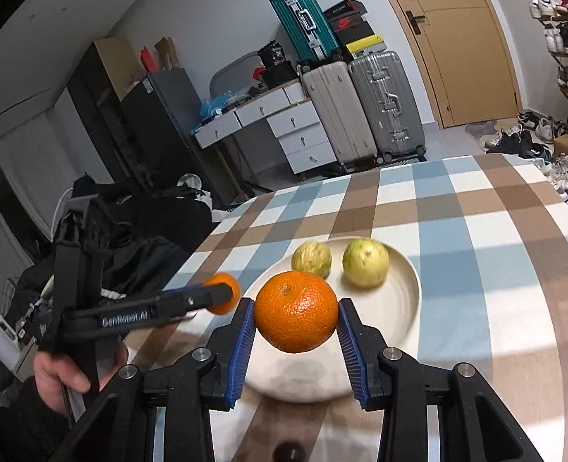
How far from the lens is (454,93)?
150.5cm

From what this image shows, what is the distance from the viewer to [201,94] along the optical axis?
2.148 meters

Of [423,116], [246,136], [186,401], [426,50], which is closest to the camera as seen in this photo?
[186,401]

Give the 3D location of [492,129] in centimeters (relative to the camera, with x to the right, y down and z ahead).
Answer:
(160.7, -83.0, 136.8)

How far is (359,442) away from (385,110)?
5.474ft

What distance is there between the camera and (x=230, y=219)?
61.7cm

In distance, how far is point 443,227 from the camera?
0.271m

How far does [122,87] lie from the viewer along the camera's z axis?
6.229ft

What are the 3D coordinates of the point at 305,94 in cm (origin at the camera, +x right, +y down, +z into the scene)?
(13.5, -93.2, 155.6)

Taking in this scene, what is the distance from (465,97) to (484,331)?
7.316 ft

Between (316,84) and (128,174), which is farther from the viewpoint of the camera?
(128,174)

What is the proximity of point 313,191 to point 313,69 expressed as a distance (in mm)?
1341

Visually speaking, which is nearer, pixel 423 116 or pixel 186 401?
pixel 186 401

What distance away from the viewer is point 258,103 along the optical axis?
163.5 centimetres

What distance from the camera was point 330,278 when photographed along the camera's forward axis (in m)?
0.288

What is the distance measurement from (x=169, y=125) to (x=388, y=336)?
221.7 centimetres

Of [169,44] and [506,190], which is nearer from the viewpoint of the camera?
[506,190]

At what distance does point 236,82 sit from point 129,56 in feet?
4.797

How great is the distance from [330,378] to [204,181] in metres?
2.145

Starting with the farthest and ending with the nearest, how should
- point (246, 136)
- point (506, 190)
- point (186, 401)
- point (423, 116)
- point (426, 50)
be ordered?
point (246, 136) → point (423, 116) → point (426, 50) → point (506, 190) → point (186, 401)

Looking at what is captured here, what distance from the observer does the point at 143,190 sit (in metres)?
2.488

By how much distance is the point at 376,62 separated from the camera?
1226mm

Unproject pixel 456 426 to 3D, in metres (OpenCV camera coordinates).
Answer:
(0.048, 0.054, 0.042)
